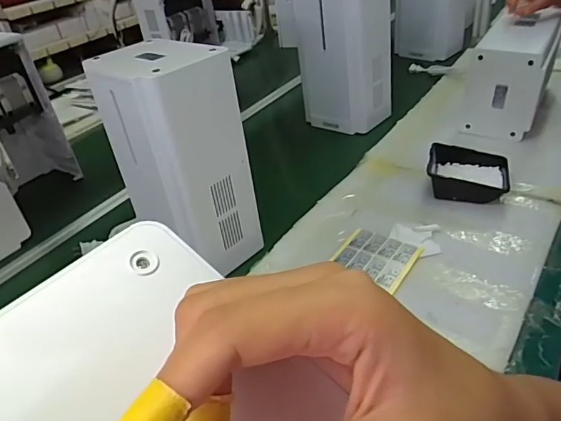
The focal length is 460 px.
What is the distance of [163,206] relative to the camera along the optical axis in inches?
27.06

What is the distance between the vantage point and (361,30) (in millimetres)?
1026

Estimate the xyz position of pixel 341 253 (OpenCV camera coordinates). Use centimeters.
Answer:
(10.0, 7.0, 75.2)

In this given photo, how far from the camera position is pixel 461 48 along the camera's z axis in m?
1.47

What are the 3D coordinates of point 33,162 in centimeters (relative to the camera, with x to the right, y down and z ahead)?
(-62.7, -12.3, 114.7)

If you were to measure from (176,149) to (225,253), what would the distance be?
20.7 cm

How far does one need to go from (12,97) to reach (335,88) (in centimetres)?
72.3

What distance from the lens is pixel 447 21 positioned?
1404mm

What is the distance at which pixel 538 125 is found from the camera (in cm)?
103.4

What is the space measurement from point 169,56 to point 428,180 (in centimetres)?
50.3

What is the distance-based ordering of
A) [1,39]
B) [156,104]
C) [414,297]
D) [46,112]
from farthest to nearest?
1. [46,112]
2. [1,39]
3. [414,297]
4. [156,104]

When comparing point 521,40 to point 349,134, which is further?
point 349,134

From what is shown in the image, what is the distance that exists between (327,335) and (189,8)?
4.541ft

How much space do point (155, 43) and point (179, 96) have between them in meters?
0.17

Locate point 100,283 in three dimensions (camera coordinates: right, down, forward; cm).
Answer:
(-7.1, 2.9, 18.0)

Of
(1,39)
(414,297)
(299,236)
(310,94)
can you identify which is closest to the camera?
(414,297)

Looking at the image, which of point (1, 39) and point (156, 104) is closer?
point (156, 104)

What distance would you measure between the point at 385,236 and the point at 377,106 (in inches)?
18.39

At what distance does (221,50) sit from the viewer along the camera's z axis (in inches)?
24.11

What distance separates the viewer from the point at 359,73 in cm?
107.6

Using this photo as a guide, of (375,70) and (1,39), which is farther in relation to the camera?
(375,70)

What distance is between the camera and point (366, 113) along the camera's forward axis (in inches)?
43.97

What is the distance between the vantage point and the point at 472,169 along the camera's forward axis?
896 millimetres
